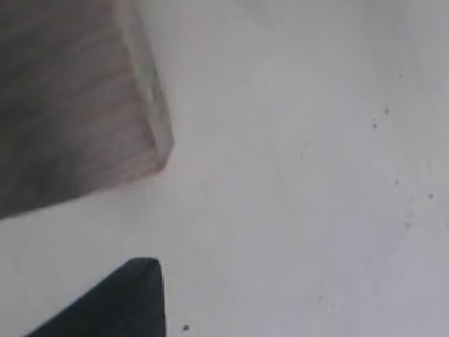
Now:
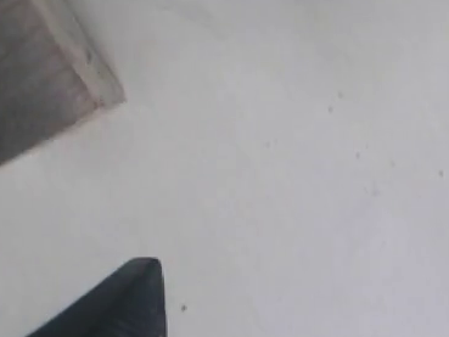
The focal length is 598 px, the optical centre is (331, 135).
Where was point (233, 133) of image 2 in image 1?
[265, 146]
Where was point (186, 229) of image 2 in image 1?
[198, 243]
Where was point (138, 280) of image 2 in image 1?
on the gripper
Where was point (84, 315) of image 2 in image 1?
on the gripper
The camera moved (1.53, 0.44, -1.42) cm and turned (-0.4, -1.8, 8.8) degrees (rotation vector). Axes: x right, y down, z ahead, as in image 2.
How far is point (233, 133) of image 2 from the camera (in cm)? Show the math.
Same point in image 1: (265, 146)
Lens distortion: small
Corrected for the turn = (265, 146) rotated by (0.4, 1.8, -8.8) degrees = (286, 150)
Parallax in x = 286 - 233 = 53 px
Pixels from centre = 286 - 331 = -45 px
Depth = (focal length * move right - pixels from centre * move ahead) / parallax = (598 * 1.53 - (-45) * (-1.42)) / 53 = (914.94 - 63.9) / 53 = 851.04 / 53 = 16.1 cm
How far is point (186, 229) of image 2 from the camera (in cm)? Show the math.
Same point in image 1: (198, 243)
Lens distortion: small
Corrected for the turn = (198, 243) rotated by (0.4, 1.8, -8.8) degrees = (235, 256)
Parallax in x = 235 - 186 = 49 px
Pixels from centre = 235 - 331 = -96 px
Depth = (focal length * move right - pixels from centre * move ahead) / parallax = (598 * 1.53 - (-96) * (-1.42)) / 49 = (914.94 - 136.32) / 49 = 778.62 / 49 = 15.9 cm
